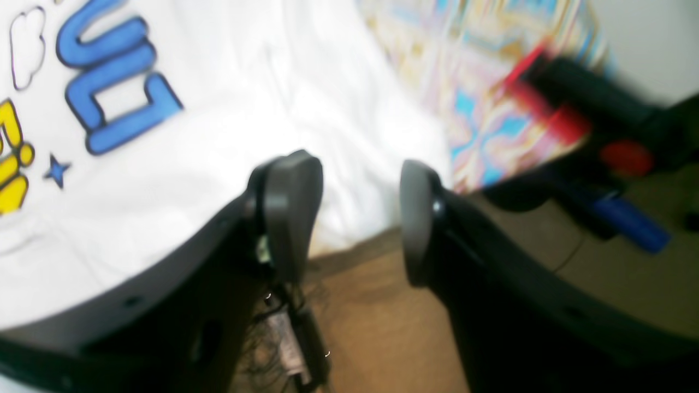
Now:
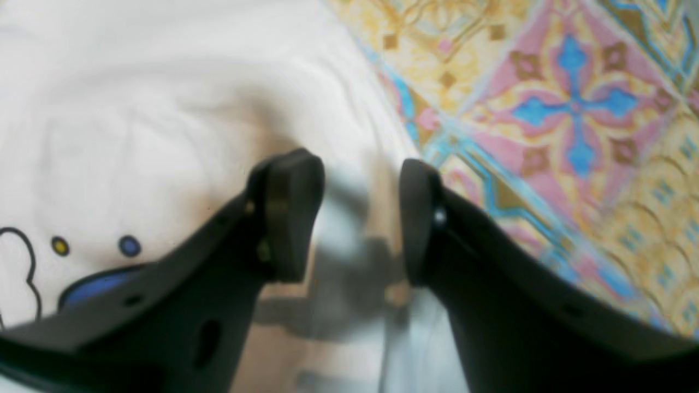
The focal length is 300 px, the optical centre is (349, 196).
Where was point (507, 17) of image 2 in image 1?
out of view
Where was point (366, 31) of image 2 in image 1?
out of view
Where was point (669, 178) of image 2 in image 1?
out of view
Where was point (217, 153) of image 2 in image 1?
out of view
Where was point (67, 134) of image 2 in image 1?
out of view
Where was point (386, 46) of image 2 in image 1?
out of view
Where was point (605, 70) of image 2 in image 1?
out of view
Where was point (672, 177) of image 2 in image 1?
out of view
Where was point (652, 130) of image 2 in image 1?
out of view
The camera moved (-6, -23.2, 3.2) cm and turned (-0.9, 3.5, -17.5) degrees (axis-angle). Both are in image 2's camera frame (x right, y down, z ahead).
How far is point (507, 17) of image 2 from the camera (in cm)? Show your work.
Same point in image 1: out of view, so can't triangulate
Estimated depth ≈ 15.0 cm
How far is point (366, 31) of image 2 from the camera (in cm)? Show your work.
Same point in image 1: out of view, so can't triangulate
Estimated depth ≈ 15.2 cm
